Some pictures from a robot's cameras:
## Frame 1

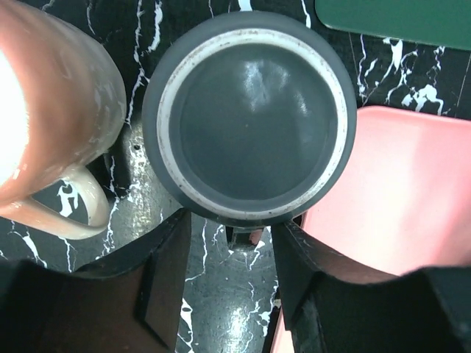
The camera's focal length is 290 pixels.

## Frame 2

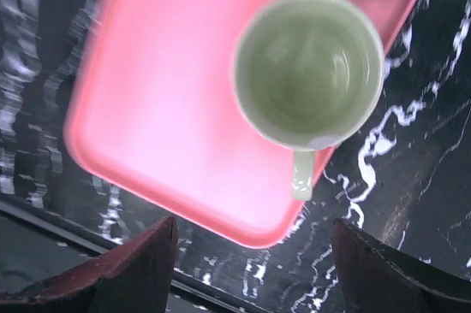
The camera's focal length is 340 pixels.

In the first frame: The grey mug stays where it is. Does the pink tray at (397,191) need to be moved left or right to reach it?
Left.
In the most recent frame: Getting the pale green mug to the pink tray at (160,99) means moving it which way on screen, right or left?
Left.
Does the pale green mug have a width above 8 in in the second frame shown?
No.
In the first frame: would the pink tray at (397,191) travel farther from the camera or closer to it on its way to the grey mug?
Closer.
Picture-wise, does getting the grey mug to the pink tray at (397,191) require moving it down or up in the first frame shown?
Down.
